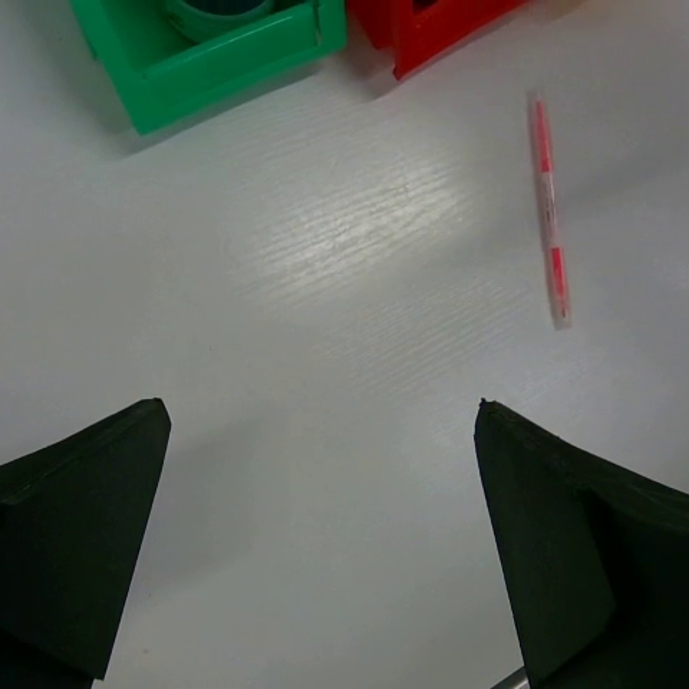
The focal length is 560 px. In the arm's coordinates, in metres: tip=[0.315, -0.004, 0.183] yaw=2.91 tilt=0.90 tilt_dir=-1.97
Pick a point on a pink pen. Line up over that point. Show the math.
Pink pen: at (557, 276)
Where the gripper would land: (263, 381)
Error right in the picture ≈ 0.191 m
Error up in the picture ≈ 0.065 m
Picture right, in the arm's axes = (cos(yaw), sin(yaw)) = (cos(2.91), sin(2.91)) = (-0.973, 0.230)
Picture up, in the arm's axes = (-sin(yaw), cos(yaw)) = (-0.230, -0.973)
Move = error right × picture right + error up × picture up = 0.191 × (-0.973, 0.230) + 0.065 × (-0.230, -0.973) = (-0.201, -0.019) m
Target = tip + move = (0.315, -0.004) + (-0.201, -0.019) = (0.114, -0.023) m
Distance to move = √((-0.201)² + (-0.019)²) = 0.202 m
Lined up to begin with (within 0.02 m)? 0.202 ≥ 0.02, so no
